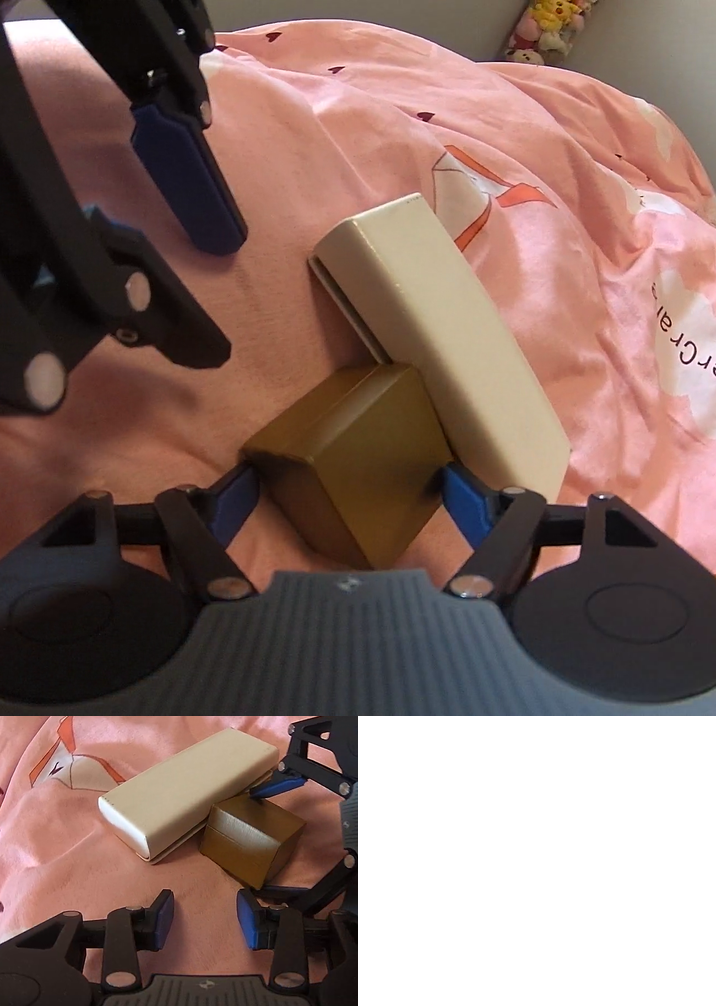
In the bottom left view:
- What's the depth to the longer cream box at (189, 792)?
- about 186 mm
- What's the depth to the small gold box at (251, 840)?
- about 168 mm
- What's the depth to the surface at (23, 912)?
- about 143 mm
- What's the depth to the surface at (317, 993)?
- about 56 mm
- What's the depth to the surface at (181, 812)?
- about 177 mm
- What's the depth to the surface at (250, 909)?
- about 117 mm
